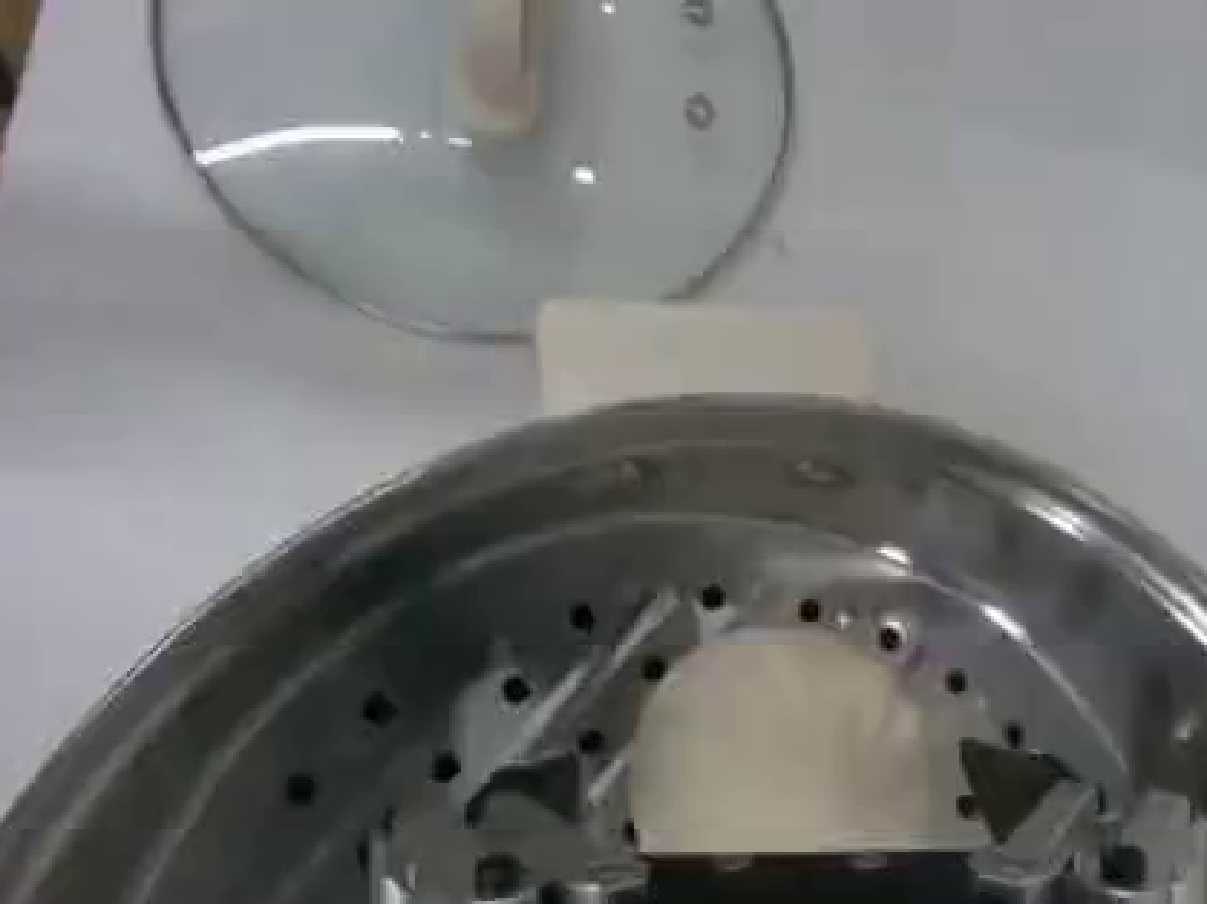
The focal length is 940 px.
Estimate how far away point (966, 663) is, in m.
0.257
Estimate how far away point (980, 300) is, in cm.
47.5
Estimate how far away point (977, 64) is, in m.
0.512
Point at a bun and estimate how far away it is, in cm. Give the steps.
Pixel: (779, 744)
Endpoints: (631, 741), (994, 733)
Apparent size = sqrt((994 - 631)^2 + (741 - 733)^2) = 363 px
True size ≈ 9.8 cm
Distance from the camera = focal length * true size / apparent size = 940 * 9.8 / 363 = 25.4 cm
